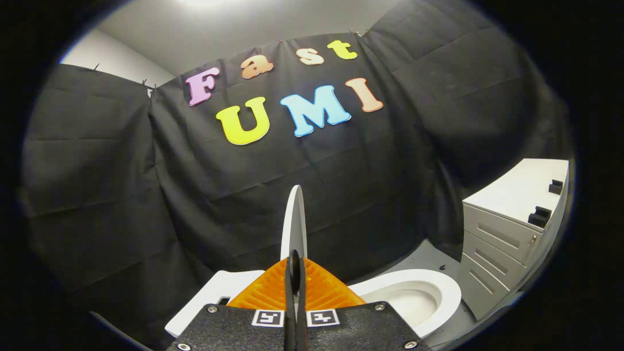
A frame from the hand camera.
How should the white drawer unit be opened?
Pull a drawer out gently
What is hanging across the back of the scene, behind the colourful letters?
A black curtain
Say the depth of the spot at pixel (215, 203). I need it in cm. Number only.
101.1
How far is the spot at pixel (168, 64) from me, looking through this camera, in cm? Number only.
164.8
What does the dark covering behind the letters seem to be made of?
Fabric
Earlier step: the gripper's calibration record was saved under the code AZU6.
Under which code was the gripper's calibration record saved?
AZU6
